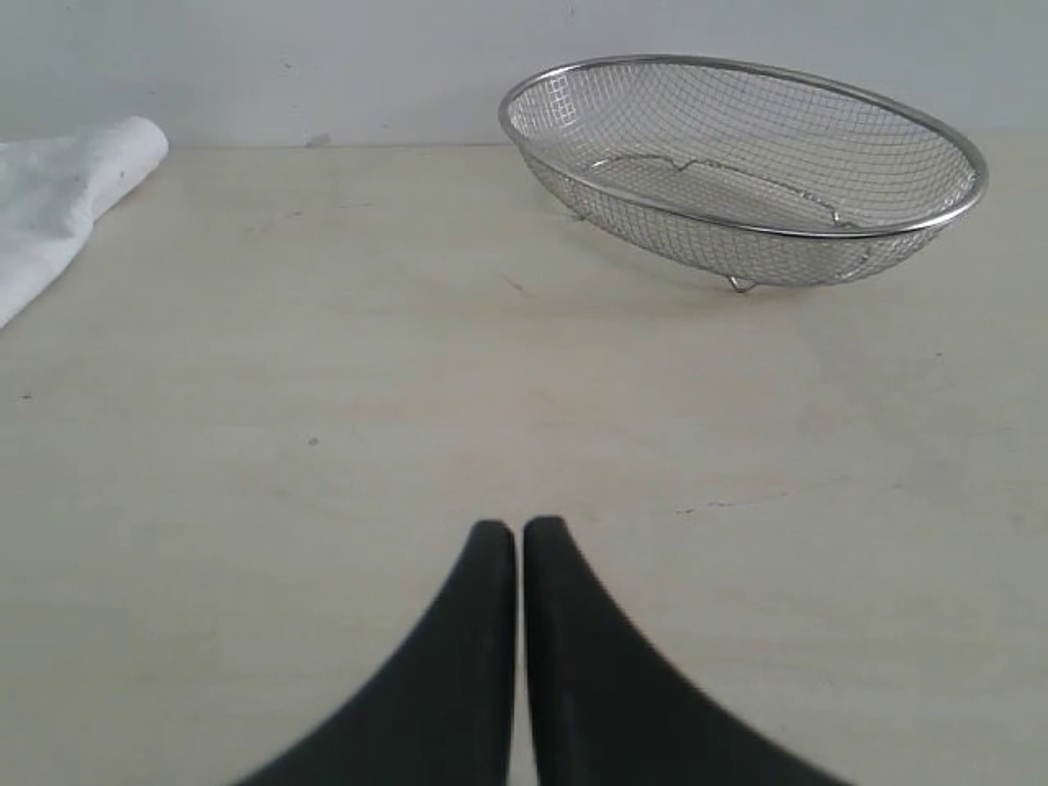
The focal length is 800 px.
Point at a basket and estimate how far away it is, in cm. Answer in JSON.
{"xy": [747, 172], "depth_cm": 61.7}
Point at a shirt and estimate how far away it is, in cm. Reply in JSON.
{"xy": [66, 197], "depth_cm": 56.2}
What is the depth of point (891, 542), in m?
0.33
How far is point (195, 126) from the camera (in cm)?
67.8
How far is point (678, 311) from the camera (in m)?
0.47
